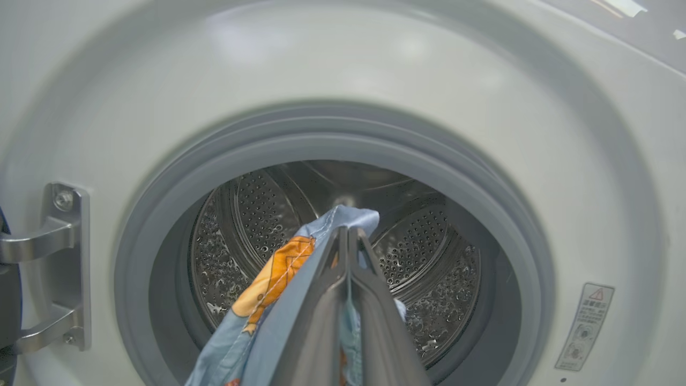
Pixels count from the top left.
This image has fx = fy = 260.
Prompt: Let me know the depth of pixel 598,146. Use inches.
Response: 6.0in

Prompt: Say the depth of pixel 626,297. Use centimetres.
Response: 17.8cm

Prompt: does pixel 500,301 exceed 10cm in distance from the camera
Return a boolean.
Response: True

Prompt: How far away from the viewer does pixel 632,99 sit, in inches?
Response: 5.4in

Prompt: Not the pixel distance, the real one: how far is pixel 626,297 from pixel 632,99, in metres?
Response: 0.142m

